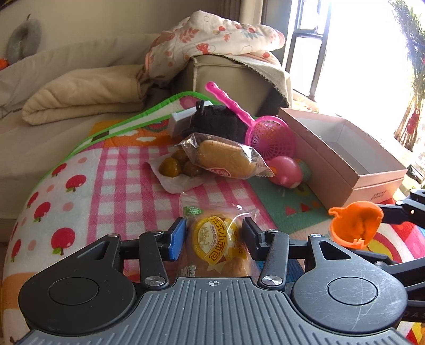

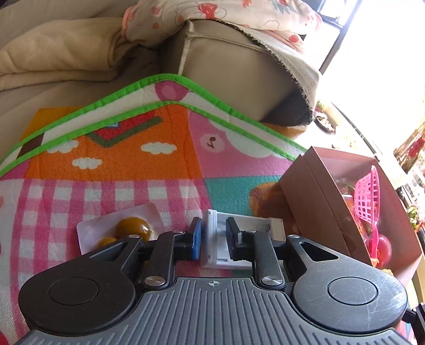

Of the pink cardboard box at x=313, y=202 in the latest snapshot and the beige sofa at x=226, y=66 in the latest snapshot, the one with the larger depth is the beige sofa.
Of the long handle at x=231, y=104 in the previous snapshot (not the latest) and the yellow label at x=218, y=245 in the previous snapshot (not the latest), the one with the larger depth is the long handle.
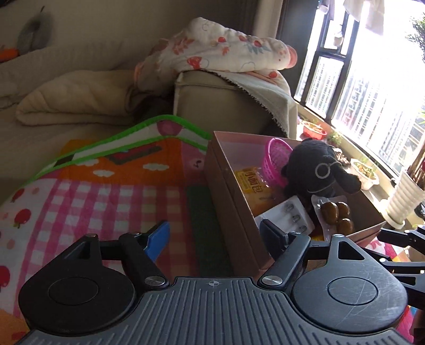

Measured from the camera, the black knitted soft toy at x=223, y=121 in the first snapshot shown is 26 centimetres away.
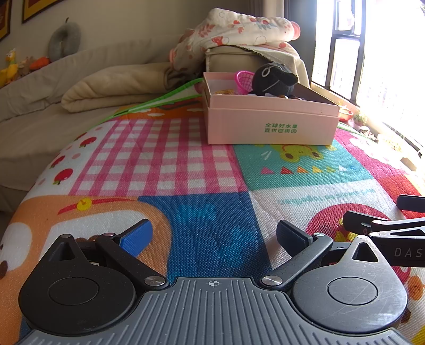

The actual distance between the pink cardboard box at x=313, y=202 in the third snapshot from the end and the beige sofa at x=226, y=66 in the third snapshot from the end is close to 21 centimetres.
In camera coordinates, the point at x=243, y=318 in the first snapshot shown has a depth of 4 centimetres.
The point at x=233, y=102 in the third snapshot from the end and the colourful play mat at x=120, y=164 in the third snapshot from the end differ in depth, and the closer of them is the colourful play mat at x=120, y=164 in the third snapshot from the end.
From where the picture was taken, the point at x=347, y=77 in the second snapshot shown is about 182 centimetres away.
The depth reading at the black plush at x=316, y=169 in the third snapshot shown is 21 centimetres.
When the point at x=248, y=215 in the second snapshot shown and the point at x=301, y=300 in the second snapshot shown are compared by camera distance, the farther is the point at x=248, y=215 in the second snapshot shown.
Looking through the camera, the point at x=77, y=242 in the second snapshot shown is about 12 centimetres away.
